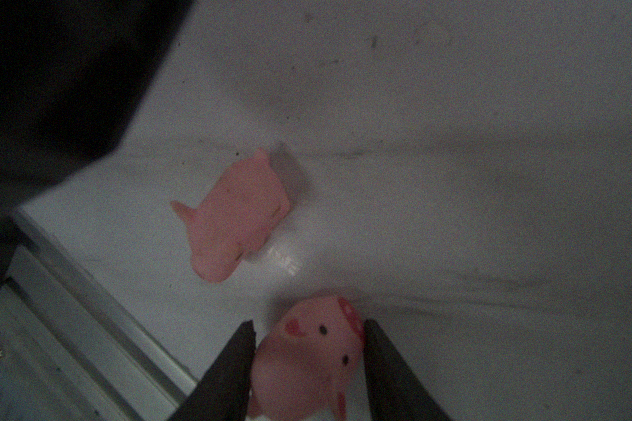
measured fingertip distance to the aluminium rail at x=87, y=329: 5.3 inches
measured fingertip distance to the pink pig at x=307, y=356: 0.6 inches
